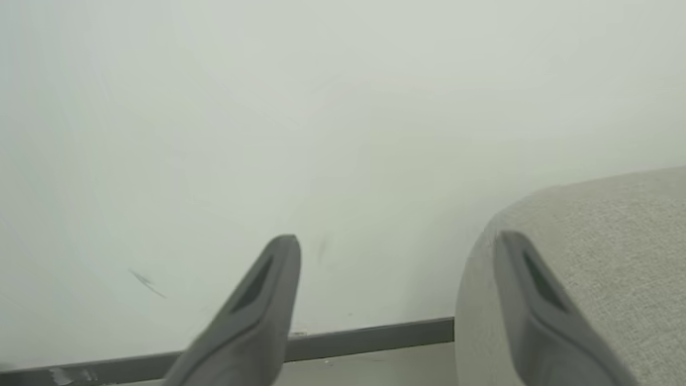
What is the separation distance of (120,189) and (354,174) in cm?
31.4

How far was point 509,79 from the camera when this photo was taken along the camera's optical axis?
1.957 feet

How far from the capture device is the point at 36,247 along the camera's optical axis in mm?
715

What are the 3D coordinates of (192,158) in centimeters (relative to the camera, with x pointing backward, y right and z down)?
(-65.6, -19.2, -4.2)

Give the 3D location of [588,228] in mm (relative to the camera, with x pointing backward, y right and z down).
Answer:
(-329, 170, 23)

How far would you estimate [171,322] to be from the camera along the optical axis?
2.480ft

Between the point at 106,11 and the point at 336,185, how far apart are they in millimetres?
327

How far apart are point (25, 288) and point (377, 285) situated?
529 millimetres

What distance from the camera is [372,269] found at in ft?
2.324

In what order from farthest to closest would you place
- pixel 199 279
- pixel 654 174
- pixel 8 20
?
pixel 199 279 > pixel 8 20 > pixel 654 174

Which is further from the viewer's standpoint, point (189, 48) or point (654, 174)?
point (189, 48)

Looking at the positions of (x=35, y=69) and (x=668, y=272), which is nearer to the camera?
(x=668, y=272)

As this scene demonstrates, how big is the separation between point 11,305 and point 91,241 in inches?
7.44

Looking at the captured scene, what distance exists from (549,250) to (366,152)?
13.61 inches

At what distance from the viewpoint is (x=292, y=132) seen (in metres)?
0.638

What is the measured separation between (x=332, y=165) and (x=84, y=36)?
320 millimetres

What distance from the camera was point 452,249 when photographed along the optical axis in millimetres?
688

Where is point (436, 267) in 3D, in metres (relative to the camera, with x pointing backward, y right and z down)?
(-0.702, 0.137, 0.108)

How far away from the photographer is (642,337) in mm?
228

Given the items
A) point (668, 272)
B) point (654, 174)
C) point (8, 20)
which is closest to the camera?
point (668, 272)

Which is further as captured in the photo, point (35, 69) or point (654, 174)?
point (35, 69)

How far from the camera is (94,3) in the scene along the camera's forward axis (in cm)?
59.5

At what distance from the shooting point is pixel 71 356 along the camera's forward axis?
2.580 feet
